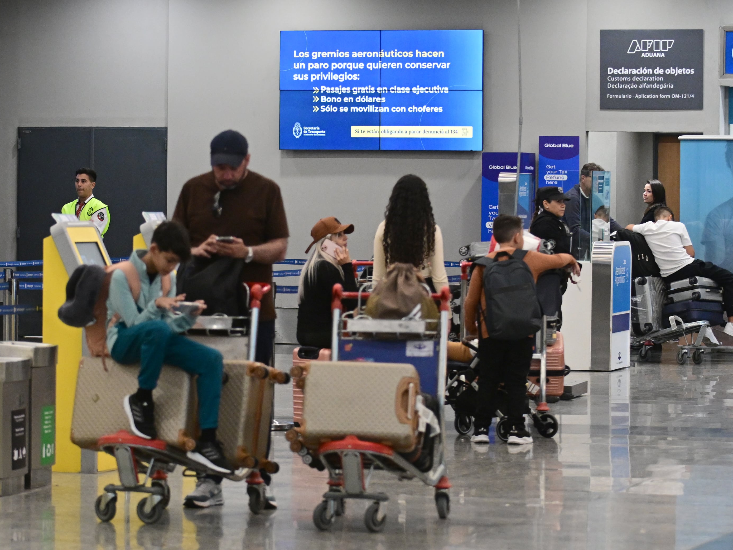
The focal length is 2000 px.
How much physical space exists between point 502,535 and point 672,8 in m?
18.4

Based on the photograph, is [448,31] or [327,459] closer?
[327,459]

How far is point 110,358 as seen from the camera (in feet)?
27.4

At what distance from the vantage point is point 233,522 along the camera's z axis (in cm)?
847

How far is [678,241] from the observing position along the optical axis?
20715 millimetres

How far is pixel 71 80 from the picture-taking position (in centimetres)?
2748

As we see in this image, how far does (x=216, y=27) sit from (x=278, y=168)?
2.07 metres

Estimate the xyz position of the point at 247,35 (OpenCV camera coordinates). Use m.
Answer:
(-1.58, -3.17, 26.56)

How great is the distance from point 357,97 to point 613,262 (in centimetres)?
748

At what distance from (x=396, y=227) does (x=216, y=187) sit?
6.24ft

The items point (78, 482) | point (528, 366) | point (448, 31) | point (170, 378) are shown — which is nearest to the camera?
point (170, 378)

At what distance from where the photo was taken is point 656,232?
2087 centimetres

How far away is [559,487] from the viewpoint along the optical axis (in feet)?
32.7

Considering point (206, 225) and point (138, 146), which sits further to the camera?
point (138, 146)

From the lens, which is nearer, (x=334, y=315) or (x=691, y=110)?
(x=334, y=315)

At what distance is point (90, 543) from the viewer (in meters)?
7.81

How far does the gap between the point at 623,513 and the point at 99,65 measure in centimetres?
1949

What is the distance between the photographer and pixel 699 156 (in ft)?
71.5

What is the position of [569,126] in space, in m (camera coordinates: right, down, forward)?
(2.58, -1.89, 25.52)

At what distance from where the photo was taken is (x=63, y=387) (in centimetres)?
1060

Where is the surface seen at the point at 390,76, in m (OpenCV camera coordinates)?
(0.31, -2.56, 25.83)

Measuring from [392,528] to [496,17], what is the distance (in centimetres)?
1802

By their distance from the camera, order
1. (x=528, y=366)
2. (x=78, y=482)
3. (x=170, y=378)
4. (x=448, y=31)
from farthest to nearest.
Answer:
(x=448, y=31) → (x=528, y=366) → (x=78, y=482) → (x=170, y=378)
